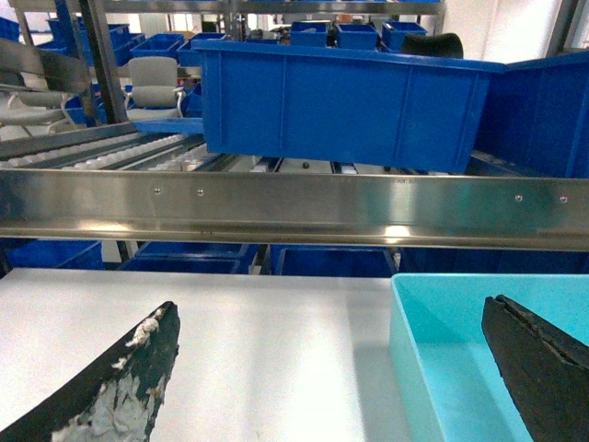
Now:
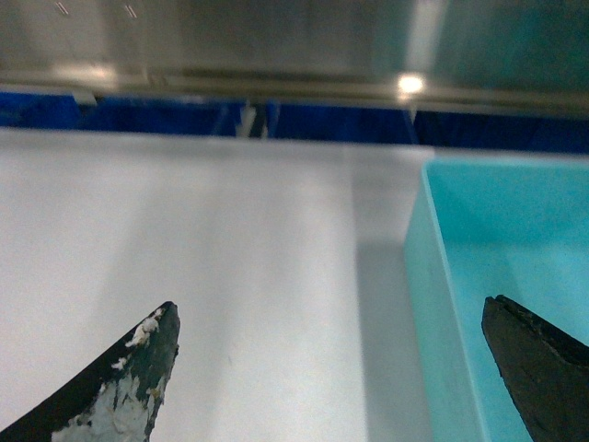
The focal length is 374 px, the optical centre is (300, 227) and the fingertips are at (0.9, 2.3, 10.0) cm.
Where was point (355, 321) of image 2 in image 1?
[356, 402]
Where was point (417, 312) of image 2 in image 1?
[403, 390]
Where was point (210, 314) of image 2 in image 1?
[238, 399]
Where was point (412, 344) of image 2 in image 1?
[403, 418]
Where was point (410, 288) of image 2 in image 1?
[398, 375]
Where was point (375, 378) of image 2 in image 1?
out of view
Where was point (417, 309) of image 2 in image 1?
[403, 387]
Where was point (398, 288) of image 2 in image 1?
[389, 377]
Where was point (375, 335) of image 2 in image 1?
[372, 412]
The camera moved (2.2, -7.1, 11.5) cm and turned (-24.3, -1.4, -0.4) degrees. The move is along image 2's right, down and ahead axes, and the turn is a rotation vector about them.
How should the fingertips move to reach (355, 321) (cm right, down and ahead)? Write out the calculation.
Match in image 1: (356, 402)
Lens distortion: small
With the camera's turn undone = (356, 402) rotated by (24.3, 1.4, 0.4) degrees = (359, 233)
Shift in y = 233 − 321 = -88 px
Pixels from centre = 233 − 227 = 6 px
Depth = (focal length × move down − pixels from centre × move ahead) ÷ shift = (374 × (-7.1) − 6 × 11.5) ÷ (-88) = (-2655.4 − 69) ÷ (-88) = -2724.4 ÷ (-88) = 31.0 cm
Right of the camera = (x − centre x) × depth ÷ focal length = (355 − 300) × 31.0 ÷ 374 = 4.6 cm
Down from the camera = (y − centre y) × depth ÷ focal length = (321 − 227) × 31.0 ÷ 374 = 7.8 cm
Offset = (right, down, depth) − fingertips = (4.6, 7.8, 31.0) − (0.9, 2.3, 10.0) = (3.7, 5.5, 21.0) cm
Between the fingers? no
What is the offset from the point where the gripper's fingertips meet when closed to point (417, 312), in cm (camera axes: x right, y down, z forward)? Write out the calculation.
Match in image 1: (403, 390)
Lens distortion: small
With the camera's turn undone = (403, 390) rotated by (24.3, 1.4, 0.4) degrees = (403, 223)
Shift in y = 223 − 312 = -89 px
Pixels from centre = 223 − 227 = -4 px
Depth = (focal length × move down − pixels from centre × move ahead) ÷ shift = (374 × (-7.1) − (-4) × 11.5) ÷ (-89) = (-2655.4 − (-46)) ÷ (-89) = -2609.4 ÷ (-89) = 29.3 cm
Right of the camera = (x − centre x) × depth ÷ focal length = (417 − 300) × 29.3 ÷ 374 = 9.2 cm
Down from the camera = (y − centre y) × depth ÷ focal length = (312 − 227) × 29.3 ÷ 374 = 6.7 cm
Offset = (right, down, depth) − fingertips = (9.2, 6.7, 29.3) − (0.9, 2.3, 10.0) = (8.3, 4.4, 19.3) cm
Between the fingers? no
